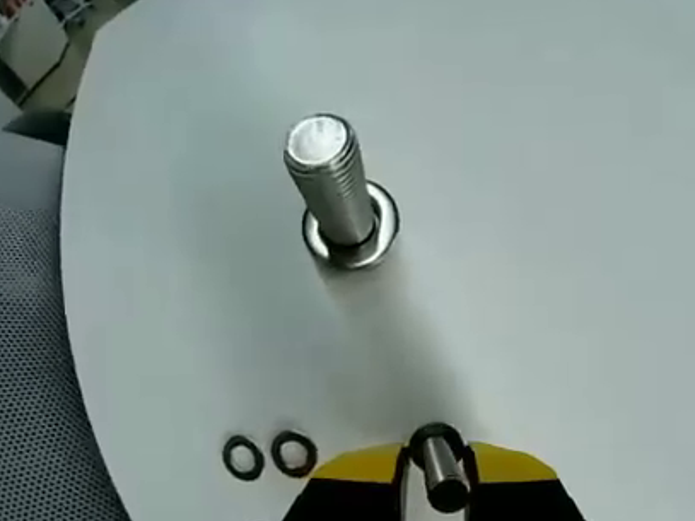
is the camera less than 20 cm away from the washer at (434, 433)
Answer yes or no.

Yes

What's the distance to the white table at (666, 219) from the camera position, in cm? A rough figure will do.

13 cm

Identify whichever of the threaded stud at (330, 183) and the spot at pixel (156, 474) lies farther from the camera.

The spot at pixel (156, 474)

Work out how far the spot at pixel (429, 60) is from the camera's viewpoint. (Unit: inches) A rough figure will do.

7 in

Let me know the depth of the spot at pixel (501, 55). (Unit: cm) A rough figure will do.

17 cm

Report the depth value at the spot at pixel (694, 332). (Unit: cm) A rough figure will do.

11 cm

